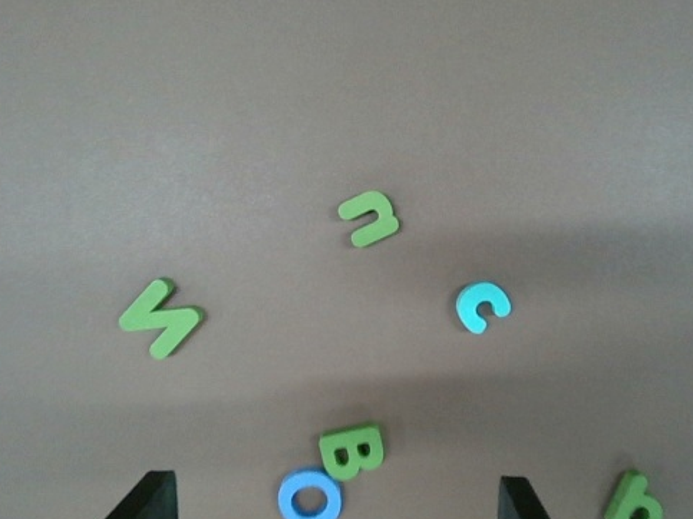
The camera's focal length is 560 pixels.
> How far does the camera sit from point (19,45) (meters)? Roughly is fine.
about 0.28 meters
> Tell me the distance from the viewpoint to point (426,6). Answer in meters. Roughly is fine.
about 0.27 meters
> Say how far point (426,6) is from point (19,45). Answer in meters. Roughly is fine.
about 0.19 meters
> Find the distance between point (368,323) and point (253,102). Answer in meters. Roughly is fine.
about 0.12 meters
